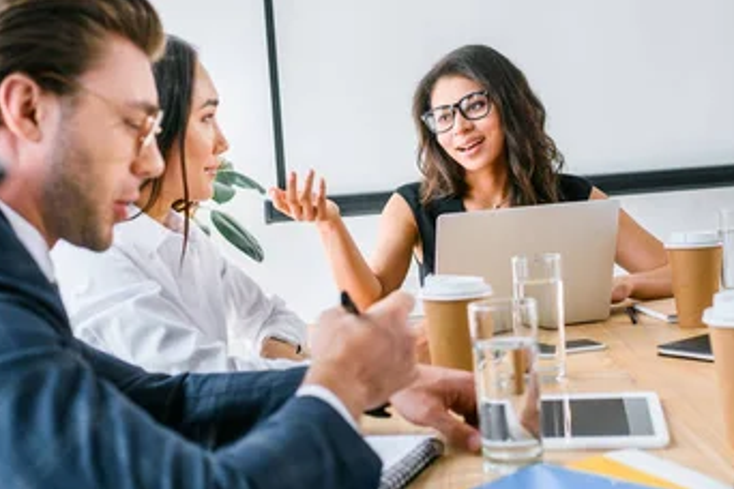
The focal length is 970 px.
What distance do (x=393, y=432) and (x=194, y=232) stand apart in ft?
4.21

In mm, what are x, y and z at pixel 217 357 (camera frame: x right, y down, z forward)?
(-253, 191, 1637)

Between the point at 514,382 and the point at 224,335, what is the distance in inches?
48.8

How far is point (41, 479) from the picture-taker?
0.74m

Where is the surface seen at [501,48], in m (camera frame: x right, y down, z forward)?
(0.46, -0.68, 3.40)

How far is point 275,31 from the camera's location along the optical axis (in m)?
3.39

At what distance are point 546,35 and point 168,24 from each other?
1.32 meters

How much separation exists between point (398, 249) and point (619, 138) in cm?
110

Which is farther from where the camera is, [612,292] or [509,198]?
[509,198]

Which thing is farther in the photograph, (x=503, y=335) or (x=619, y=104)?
(x=619, y=104)

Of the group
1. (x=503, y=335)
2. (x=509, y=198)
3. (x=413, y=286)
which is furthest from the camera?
(x=413, y=286)

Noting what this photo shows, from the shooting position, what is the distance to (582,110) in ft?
11.2

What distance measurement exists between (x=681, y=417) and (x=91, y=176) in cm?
74

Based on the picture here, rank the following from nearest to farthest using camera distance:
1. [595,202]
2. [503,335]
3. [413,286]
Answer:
[503,335], [595,202], [413,286]

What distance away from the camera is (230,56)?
340cm

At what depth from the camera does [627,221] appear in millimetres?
2500

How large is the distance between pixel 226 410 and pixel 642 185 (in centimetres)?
254

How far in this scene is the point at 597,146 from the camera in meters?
3.43

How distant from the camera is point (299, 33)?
133 inches

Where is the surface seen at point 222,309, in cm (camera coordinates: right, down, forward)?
(-33, 15, 217)

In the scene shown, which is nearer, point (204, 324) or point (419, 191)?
point (204, 324)

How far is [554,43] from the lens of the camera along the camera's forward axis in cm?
341

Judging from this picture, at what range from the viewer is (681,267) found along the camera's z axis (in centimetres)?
169
